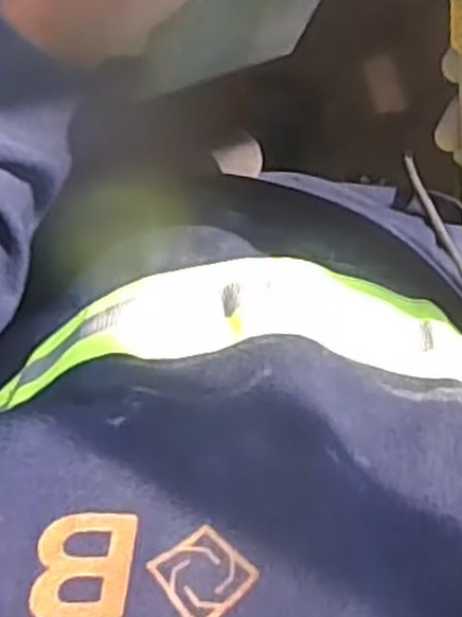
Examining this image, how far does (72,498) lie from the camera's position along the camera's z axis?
24.2 centimetres

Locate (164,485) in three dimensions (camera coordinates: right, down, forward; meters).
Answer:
(-0.018, 0.048, 0.247)

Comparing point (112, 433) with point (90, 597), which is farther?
point (112, 433)

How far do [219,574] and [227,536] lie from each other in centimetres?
1.1

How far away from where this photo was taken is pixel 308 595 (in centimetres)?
21.8

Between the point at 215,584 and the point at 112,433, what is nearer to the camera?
the point at 215,584

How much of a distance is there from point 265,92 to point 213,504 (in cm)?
108.5

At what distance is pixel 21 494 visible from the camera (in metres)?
0.24

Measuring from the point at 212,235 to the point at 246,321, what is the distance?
0.203 ft

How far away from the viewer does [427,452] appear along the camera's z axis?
271 millimetres

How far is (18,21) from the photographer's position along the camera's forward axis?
32.1cm

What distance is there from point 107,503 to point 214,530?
0.099 ft

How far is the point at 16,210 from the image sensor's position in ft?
1.19

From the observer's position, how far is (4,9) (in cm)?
32.2

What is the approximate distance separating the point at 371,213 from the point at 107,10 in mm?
291

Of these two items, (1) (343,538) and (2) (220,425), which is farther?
(2) (220,425)

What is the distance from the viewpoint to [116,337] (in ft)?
1.00

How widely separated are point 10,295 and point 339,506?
210 millimetres

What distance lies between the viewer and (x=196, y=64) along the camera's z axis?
13.99 inches

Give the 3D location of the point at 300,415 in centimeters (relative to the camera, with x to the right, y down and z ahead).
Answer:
(2.2, 3.1, 26.1)

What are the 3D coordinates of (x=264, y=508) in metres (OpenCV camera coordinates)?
(0.010, 0.053, 0.239)
